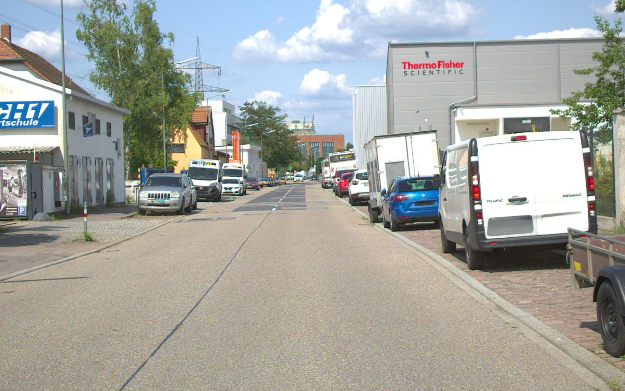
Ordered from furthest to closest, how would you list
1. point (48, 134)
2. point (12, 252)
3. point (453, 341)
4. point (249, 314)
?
point (48, 134) > point (12, 252) > point (249, 314) > point (453, 341)

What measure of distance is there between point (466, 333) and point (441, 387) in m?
2.84

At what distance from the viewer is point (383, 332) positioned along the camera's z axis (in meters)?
11.2

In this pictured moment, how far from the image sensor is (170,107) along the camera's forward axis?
7694cm

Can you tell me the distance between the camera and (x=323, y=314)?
12653 mm

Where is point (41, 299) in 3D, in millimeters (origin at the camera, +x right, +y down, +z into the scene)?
(-3411, 1306, 14767)

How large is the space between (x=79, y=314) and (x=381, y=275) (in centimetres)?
557

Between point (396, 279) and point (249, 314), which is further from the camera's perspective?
point (396, 279)

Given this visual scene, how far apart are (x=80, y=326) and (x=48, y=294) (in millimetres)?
3713

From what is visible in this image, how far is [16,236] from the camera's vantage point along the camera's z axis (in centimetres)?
3006

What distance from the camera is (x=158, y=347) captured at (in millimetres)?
10291

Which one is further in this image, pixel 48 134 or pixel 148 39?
pixel 148 39

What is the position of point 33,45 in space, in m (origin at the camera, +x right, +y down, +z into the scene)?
(-17.49, -9.32, 73.51)

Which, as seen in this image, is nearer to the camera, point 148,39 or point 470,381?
point 470,381

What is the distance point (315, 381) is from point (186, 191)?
130 feet

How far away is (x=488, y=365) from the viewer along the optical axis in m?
9.40

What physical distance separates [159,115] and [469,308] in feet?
181

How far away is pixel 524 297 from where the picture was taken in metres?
14.1

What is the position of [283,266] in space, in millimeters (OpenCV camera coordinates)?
(-475, 1144, 19050)

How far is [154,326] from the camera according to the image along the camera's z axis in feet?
38.5

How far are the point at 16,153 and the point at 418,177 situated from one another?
19071 millimetres

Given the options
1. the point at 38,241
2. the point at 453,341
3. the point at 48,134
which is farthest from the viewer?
the point at 48,134

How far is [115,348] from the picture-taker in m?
10.3
